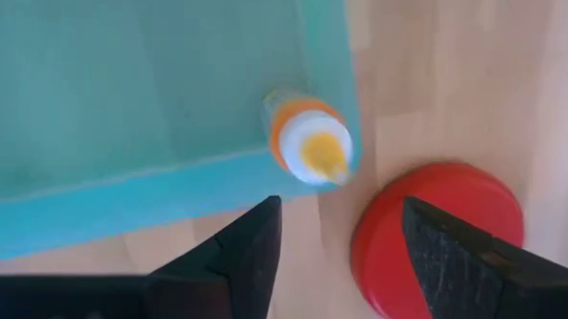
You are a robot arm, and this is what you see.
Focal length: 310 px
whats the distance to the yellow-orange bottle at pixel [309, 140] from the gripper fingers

3 centimetres

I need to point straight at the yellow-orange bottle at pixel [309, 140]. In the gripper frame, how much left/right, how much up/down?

left: 1 centimetre, then up: 2 centimetres

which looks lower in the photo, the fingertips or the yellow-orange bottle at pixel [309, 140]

the fingertips

